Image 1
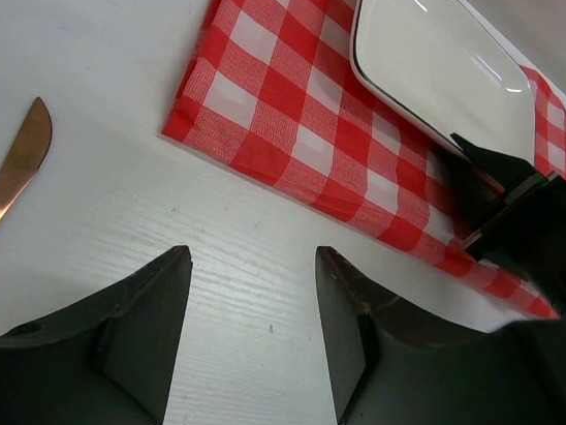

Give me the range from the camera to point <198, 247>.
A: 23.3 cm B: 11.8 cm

A

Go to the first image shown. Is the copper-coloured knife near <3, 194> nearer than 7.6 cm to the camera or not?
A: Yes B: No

B

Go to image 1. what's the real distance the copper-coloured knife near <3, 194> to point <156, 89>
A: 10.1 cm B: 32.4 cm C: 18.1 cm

A

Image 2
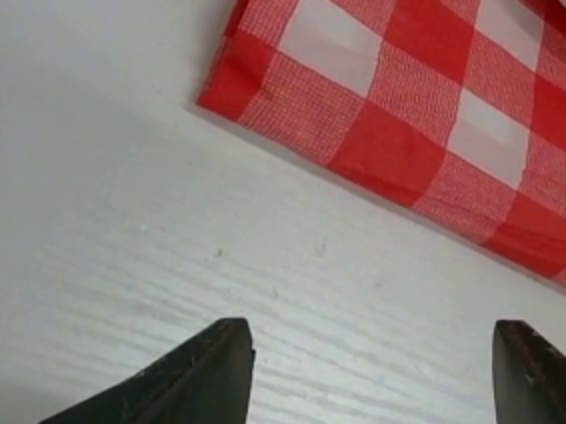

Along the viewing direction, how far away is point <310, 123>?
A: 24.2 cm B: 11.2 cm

A

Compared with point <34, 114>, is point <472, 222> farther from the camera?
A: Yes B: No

A

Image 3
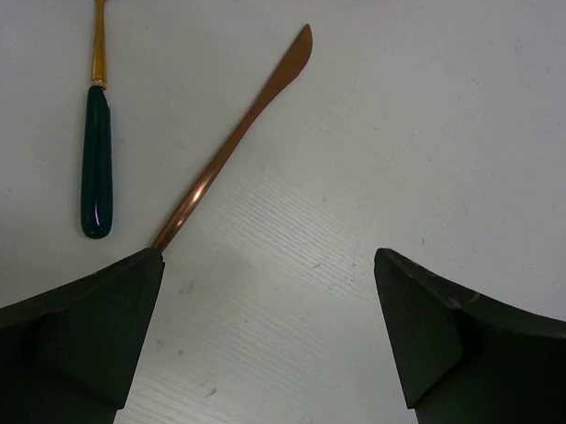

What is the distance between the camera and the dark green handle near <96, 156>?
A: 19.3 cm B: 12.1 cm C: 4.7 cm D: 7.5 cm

A

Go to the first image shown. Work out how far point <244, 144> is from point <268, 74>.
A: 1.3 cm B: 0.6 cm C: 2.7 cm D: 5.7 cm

D

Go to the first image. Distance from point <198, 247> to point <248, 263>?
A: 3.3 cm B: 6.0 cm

A

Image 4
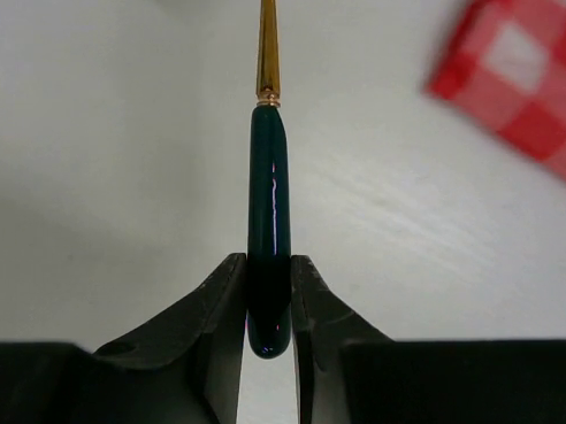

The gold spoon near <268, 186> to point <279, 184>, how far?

0.3 cm

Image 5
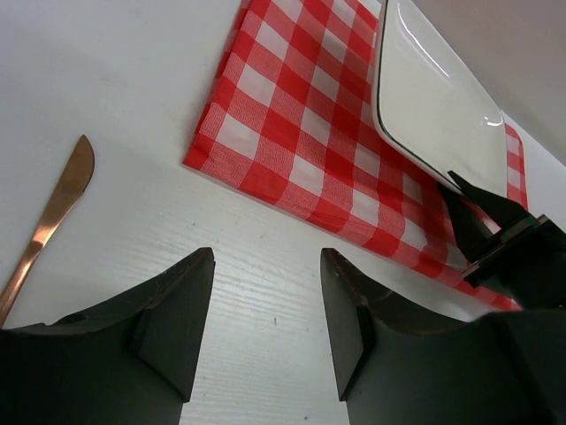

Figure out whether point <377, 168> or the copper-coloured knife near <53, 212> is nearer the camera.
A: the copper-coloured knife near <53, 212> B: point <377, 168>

A

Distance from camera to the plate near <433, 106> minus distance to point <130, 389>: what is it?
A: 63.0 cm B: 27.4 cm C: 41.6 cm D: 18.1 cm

B

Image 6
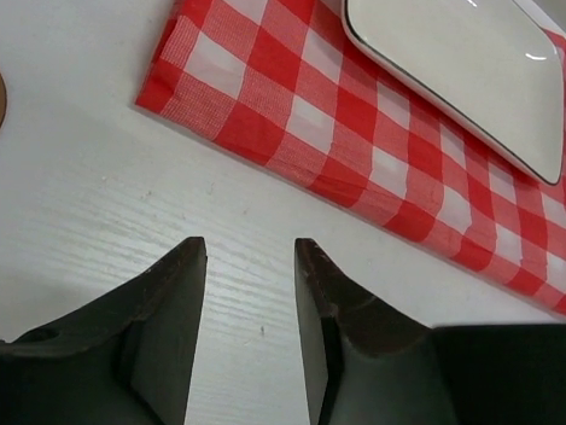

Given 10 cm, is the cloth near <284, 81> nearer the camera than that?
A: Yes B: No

B

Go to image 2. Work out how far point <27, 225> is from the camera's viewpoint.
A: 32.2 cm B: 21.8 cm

B

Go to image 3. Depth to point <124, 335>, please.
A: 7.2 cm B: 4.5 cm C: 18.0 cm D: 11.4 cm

D

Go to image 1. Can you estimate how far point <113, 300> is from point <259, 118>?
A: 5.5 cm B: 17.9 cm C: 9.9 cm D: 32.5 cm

B

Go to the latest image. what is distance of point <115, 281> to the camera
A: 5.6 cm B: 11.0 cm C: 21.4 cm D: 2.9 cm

C

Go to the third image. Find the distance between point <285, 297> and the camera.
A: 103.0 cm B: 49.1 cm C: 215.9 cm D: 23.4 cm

D

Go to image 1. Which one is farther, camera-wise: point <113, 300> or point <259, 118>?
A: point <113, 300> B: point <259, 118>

B

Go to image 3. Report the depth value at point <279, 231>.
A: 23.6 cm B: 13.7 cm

A

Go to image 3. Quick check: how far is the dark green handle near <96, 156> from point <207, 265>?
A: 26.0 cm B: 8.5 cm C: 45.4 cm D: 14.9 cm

B

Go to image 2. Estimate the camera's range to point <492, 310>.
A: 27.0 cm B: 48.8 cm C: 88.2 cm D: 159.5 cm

A

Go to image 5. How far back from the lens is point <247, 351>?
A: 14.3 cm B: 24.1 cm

B

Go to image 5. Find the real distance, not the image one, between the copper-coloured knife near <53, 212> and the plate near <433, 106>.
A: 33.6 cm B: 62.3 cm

A

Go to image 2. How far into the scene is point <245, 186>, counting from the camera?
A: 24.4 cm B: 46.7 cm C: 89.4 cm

A

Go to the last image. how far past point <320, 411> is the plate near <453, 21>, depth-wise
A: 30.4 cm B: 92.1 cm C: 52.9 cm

A

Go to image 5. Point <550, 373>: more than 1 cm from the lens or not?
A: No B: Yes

B

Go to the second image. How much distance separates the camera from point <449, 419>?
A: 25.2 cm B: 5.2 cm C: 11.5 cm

A

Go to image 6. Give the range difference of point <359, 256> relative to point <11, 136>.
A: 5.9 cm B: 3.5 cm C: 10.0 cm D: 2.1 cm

C

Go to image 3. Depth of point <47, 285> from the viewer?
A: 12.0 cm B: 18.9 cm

B

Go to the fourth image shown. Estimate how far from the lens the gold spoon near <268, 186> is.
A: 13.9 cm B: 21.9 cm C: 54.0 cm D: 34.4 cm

A

